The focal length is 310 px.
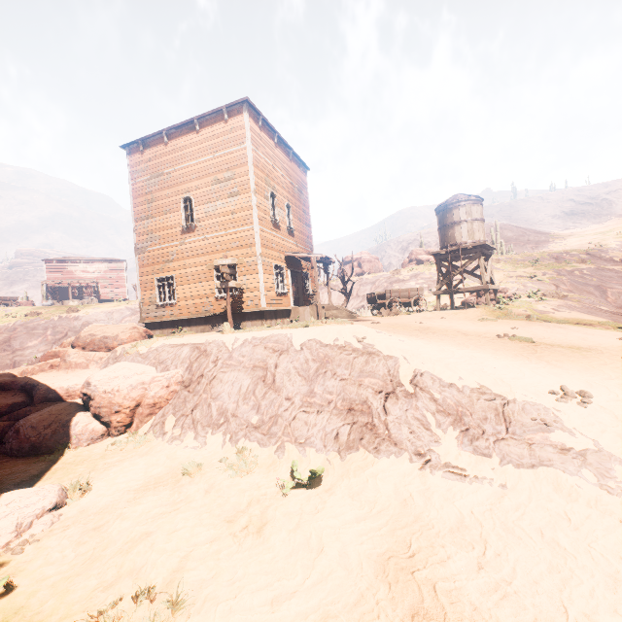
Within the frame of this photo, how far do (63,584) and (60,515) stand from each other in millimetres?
1793

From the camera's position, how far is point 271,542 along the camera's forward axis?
3.86 metres

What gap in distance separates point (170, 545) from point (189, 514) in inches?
25.1

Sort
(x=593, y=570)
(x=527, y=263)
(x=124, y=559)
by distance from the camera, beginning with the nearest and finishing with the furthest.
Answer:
(x=593, y=570) → (x=124, y=559) → (x=527, y=263)

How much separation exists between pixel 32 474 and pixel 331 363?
6.77 m

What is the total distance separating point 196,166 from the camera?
16.3 m

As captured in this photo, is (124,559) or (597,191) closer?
(124,559)

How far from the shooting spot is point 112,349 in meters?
12.3

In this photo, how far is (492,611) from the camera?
2.75m

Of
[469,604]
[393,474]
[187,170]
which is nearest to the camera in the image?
[469,604]

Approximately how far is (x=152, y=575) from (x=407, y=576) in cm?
281

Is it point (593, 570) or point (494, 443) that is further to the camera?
point (494, 443)

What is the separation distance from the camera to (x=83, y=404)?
9.27 meters

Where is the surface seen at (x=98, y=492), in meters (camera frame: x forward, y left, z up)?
(5.54, 3.78, -3.23)

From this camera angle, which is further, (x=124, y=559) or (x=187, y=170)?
(x=187, y=170)

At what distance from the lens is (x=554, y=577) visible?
9.99ft

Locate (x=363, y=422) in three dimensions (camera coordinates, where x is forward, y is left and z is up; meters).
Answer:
(6.08, -1.04, -2.17)

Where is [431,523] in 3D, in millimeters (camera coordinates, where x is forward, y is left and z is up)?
(3953, -1538, -2699)

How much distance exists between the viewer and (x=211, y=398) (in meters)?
8.15

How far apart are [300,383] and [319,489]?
2674mm

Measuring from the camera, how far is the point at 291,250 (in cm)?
1875

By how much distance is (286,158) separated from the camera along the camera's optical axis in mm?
19391

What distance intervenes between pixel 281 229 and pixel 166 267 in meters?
6.68
